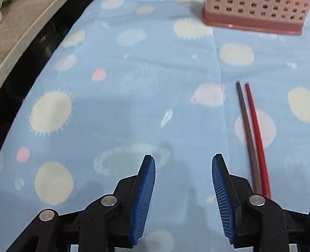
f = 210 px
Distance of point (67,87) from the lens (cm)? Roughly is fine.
Approx. 26cm

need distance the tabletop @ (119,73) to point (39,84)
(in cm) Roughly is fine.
Approx. 12cm

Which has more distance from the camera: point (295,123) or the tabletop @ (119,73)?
The tabletop @ (119,73)

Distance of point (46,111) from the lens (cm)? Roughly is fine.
Approx. 25cm

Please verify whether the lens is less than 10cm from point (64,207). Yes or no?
No

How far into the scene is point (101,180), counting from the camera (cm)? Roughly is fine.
Approx. 20cm

